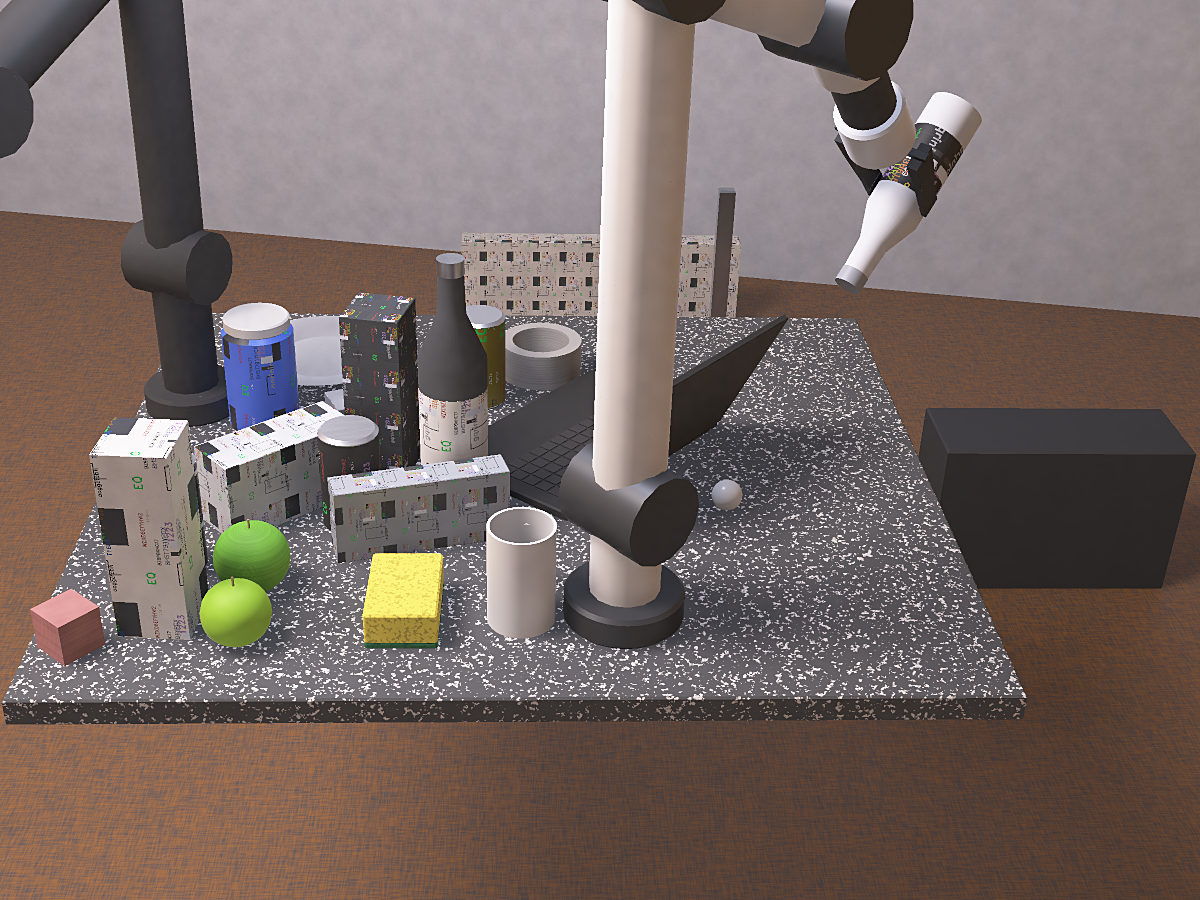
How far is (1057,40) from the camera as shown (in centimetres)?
391.6

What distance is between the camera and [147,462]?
139.8 centimetres

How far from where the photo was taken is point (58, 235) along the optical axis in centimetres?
449.0

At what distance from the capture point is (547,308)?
13.108 ft

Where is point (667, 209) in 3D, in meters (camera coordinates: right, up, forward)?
(0.059, 0.208, 1.309)

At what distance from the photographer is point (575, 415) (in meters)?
1.905

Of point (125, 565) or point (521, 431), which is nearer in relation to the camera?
point (125, 565)

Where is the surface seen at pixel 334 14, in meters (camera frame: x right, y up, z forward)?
(-0.735, 1.206, 4.183)

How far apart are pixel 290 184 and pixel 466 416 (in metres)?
3.004

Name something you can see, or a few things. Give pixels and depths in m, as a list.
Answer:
- sponge (403,601): 1.498 m

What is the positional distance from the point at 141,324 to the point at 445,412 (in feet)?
8.436

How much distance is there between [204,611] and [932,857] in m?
1.372

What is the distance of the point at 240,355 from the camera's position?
1.796m

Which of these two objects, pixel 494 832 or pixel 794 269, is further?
pixel 794 269

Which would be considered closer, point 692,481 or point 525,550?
point 525,550

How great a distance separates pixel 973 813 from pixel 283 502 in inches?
53.19

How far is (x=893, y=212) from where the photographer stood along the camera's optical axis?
1.583 m

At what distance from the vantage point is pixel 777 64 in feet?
13.316
